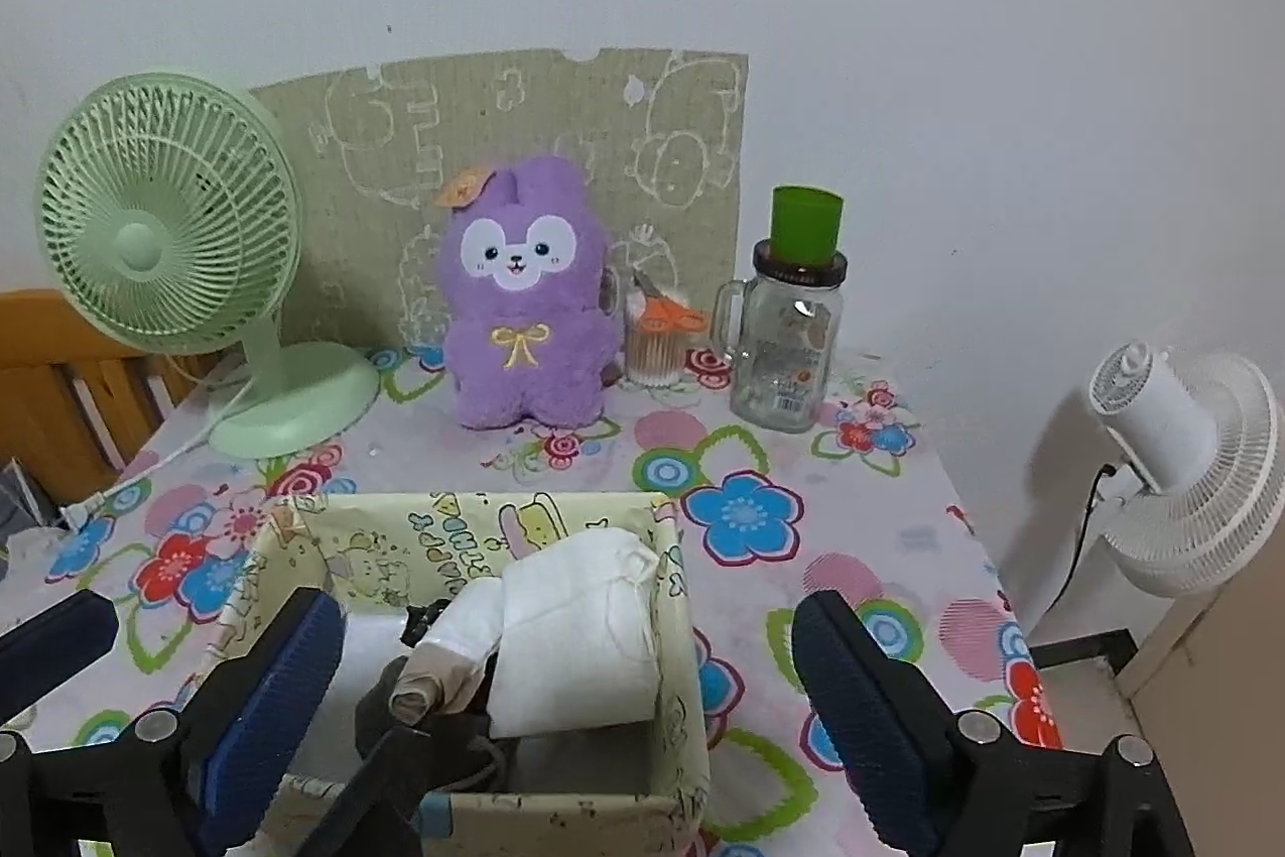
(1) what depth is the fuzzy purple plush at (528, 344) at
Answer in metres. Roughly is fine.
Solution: Close to 0.47 metres.
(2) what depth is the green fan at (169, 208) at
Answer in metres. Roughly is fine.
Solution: Close to 0.32 metres.
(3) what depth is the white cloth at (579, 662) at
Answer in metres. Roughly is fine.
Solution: Close to 0.23 metres.
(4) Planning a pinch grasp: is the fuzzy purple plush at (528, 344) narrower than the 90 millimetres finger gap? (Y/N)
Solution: N
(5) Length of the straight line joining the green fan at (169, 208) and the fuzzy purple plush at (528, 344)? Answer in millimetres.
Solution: Estimated: 280 millimetres.
